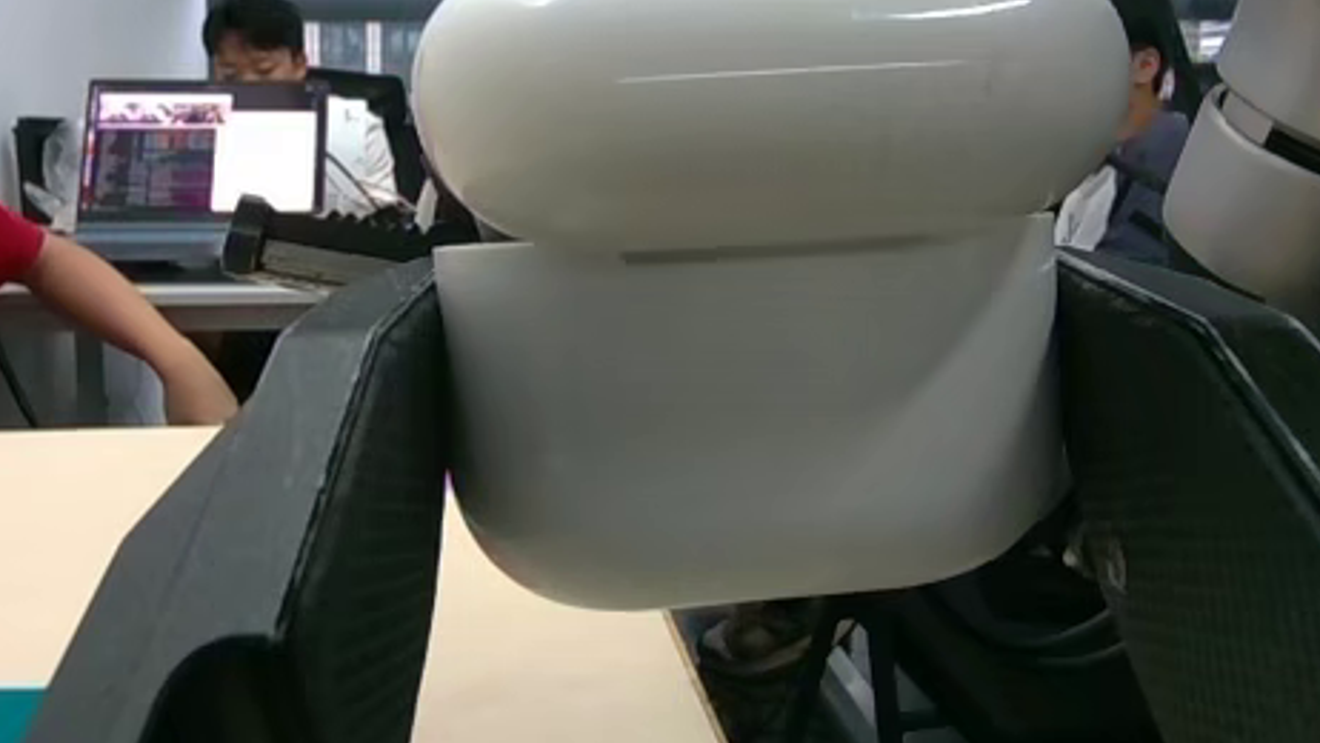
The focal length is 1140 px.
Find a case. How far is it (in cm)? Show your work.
Position in the image: (755, 270)
Opposite edges: (440, 293), (1052, 234)
Size in pixels = √((1052 - 440)² + (293 - 234)²) = 615 px
Real size ≈ 4.9 cm
Depth = focal length · real size / size in pixels = 1140 · 4.9 / 615 = 9.1 cm
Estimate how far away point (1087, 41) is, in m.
0.08
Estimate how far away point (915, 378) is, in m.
0.09
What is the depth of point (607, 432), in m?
0.09
